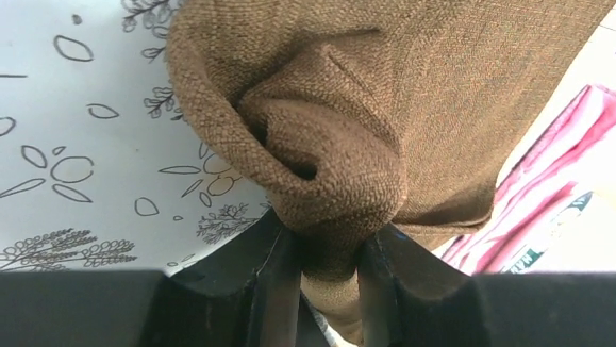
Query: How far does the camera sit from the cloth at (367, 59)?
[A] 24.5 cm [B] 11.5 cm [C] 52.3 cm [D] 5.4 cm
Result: B
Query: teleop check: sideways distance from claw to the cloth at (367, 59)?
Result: right: 1.1 cm
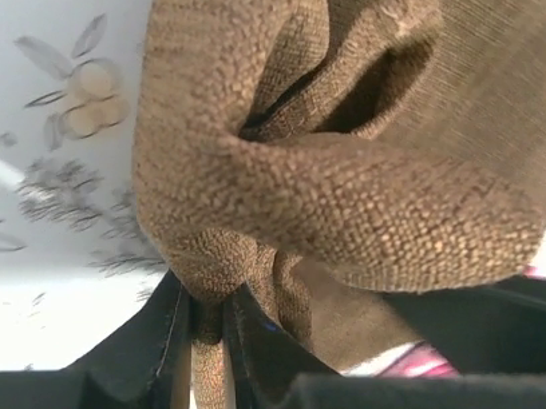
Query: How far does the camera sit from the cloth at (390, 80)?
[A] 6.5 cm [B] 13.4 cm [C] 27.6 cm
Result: B
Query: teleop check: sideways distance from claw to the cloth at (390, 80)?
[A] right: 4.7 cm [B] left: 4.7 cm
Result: A
